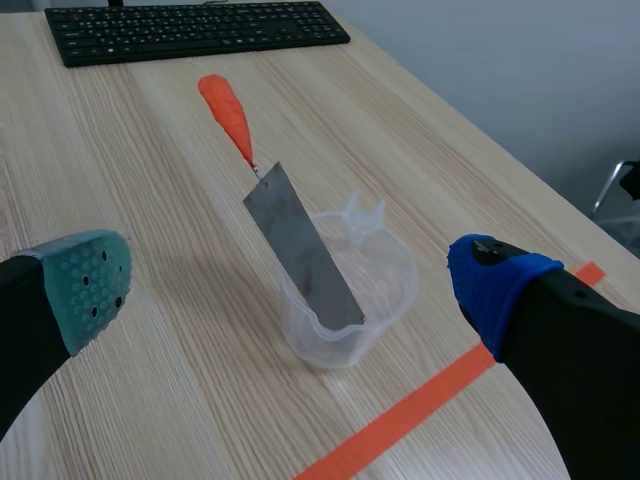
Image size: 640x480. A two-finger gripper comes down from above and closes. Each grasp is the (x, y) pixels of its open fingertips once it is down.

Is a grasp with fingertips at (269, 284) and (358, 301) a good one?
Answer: No

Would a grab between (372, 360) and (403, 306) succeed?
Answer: No

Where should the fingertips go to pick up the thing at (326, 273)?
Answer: [[279, 317], [345, 270]]

